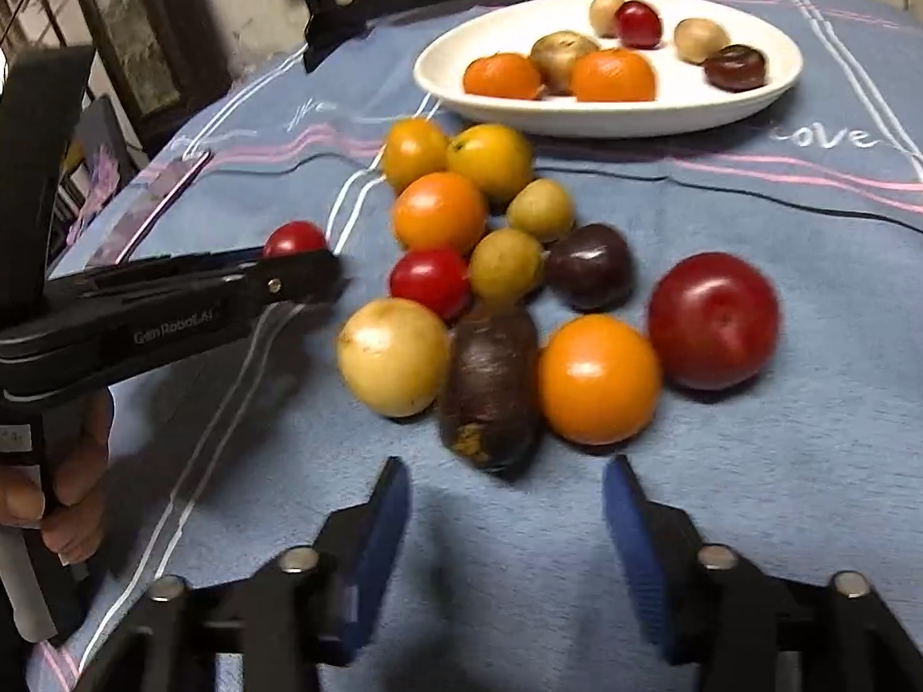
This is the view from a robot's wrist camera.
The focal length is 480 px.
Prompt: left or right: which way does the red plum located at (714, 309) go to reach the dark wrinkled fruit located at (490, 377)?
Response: left

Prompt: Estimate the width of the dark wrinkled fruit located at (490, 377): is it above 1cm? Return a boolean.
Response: True

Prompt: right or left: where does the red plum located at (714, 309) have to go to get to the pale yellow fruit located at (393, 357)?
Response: left

